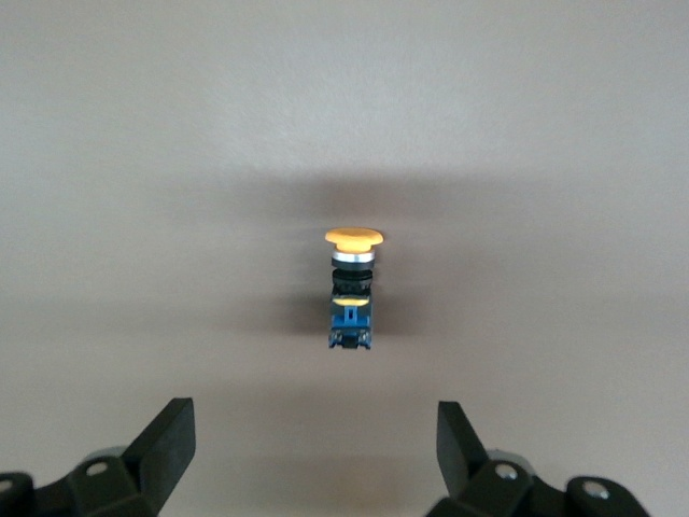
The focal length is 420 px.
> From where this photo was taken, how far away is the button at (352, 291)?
Roughly 10.9 inches from the viewpoint.
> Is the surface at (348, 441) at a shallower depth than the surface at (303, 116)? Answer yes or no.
no
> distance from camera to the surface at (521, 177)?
Roughly 11.4 inches.
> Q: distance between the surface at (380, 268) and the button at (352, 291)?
Roughly 1.6 inches.
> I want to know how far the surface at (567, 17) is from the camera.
10.4 inches or so.
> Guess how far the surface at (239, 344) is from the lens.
The depth is 12.8 inches.
